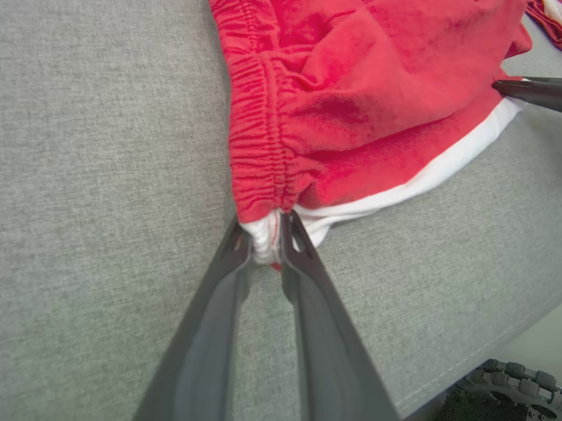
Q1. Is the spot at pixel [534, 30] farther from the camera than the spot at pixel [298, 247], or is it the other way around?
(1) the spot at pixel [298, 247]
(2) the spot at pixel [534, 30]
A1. 2

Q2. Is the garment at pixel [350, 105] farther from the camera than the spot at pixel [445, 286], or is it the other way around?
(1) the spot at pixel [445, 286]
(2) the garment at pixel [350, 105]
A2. 1

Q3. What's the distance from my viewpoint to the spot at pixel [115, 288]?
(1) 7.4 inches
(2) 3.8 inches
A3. 2

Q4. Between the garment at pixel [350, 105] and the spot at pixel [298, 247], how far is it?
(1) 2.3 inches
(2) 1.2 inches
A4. 1

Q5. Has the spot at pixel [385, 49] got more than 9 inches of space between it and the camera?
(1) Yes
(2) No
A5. 2

